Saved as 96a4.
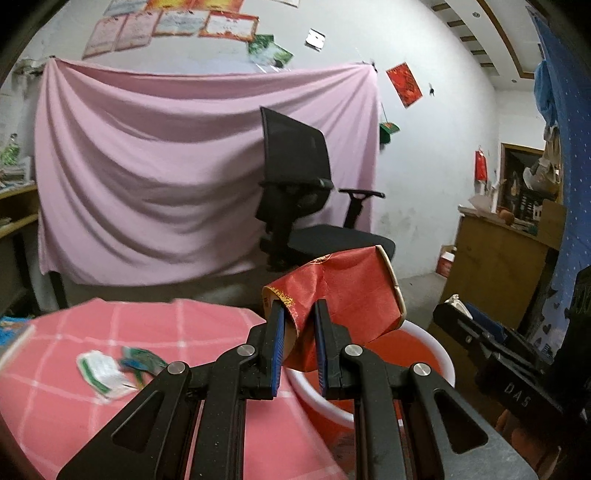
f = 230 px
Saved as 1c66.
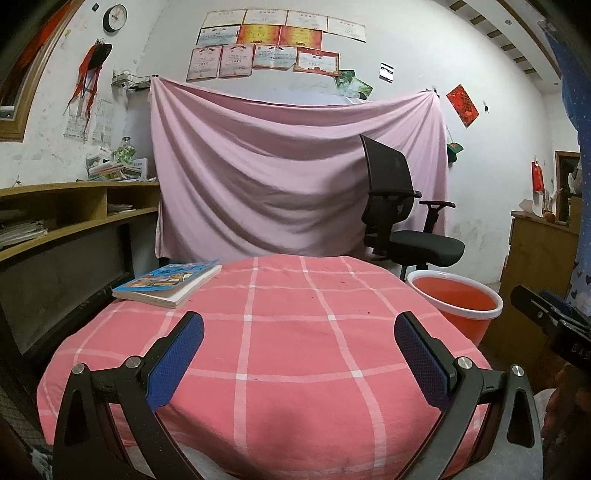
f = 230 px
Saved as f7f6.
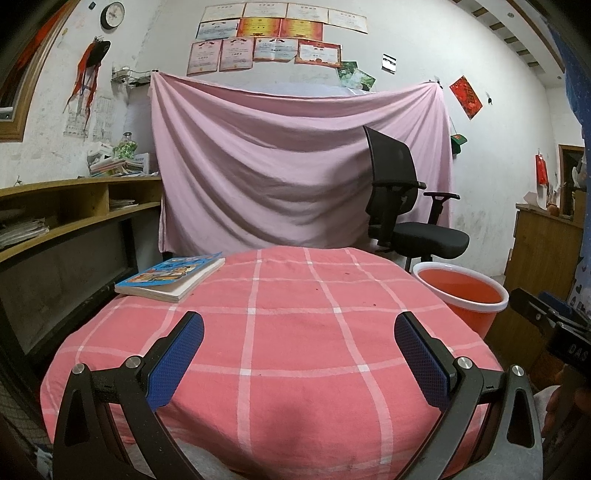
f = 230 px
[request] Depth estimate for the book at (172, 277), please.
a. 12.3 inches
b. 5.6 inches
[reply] a. 12.3 inches
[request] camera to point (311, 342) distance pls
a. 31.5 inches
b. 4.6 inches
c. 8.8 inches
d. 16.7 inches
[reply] c. 8.8 inches
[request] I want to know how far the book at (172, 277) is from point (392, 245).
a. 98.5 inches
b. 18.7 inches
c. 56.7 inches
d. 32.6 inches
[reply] d. 32.6 inches
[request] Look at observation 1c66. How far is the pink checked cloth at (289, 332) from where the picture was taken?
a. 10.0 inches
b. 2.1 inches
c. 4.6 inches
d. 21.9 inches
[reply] a. 10.0 inches
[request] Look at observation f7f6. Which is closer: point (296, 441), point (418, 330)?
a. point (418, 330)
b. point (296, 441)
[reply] a. point (418, 330)
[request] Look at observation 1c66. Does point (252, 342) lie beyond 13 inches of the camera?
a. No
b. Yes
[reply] a. No
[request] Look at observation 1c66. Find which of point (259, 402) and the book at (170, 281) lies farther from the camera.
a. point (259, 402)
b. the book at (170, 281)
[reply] b. the book at (170, 281)
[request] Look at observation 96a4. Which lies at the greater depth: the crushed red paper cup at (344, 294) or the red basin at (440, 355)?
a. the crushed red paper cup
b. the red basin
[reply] b. the red basin
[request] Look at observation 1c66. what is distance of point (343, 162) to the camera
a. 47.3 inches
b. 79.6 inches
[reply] a. 47.3 inches
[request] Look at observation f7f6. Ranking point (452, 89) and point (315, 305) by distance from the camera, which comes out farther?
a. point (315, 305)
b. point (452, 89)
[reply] b. point (452, 89)
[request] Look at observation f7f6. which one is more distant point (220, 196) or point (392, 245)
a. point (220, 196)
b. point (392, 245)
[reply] a. point (220, 196)
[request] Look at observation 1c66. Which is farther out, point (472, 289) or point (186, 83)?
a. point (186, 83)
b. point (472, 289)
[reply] a. point (186, 83)
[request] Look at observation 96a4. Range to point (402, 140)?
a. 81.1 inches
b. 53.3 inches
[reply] b. 53.3 inches
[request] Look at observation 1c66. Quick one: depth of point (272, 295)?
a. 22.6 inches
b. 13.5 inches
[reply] b. 13.5 inches
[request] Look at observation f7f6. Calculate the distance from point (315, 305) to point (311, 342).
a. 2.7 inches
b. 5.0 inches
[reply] a. 2.7 inches
